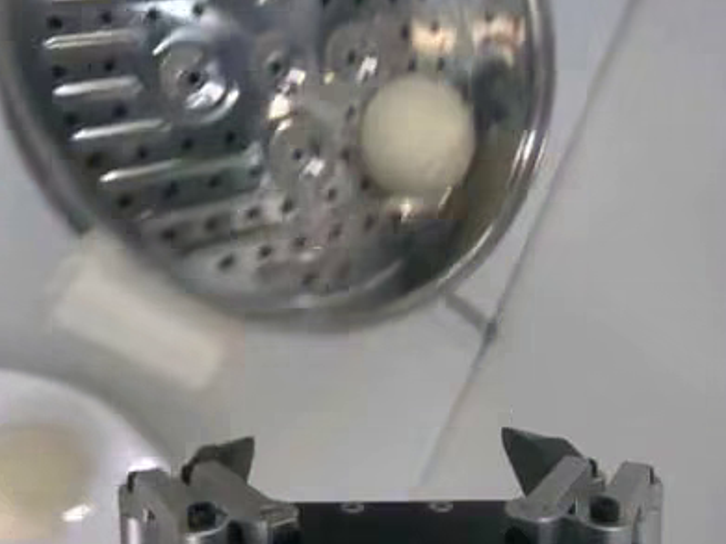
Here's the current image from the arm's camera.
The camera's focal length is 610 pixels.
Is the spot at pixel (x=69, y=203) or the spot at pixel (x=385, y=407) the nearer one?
Should be the spot at pixel (x=69, y=203).

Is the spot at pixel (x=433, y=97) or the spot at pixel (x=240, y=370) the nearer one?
Should be the spot at pixel (x=433, y=97).

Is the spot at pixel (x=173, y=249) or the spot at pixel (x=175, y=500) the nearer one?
Should be the spot at pixel (x=175, y=500).

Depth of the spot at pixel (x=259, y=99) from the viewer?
About 0.359 meters from the camera.

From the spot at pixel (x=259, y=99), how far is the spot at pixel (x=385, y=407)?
Somewhere around 0.316 meters.

